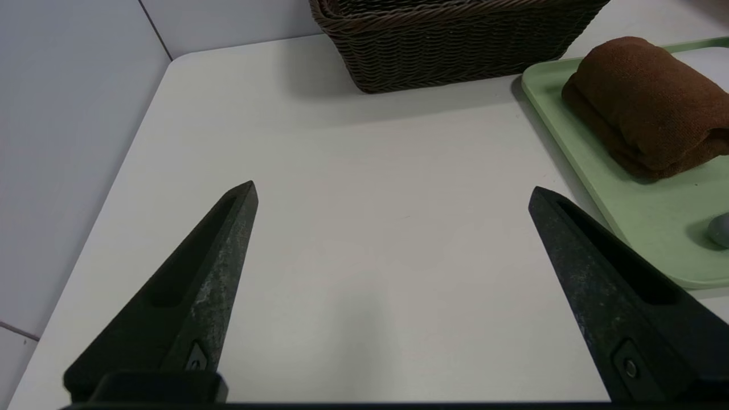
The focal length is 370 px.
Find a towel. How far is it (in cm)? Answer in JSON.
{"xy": [648, 105], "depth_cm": 28.0}
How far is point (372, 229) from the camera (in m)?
0.30
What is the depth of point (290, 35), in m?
0.51
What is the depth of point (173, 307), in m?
0.07
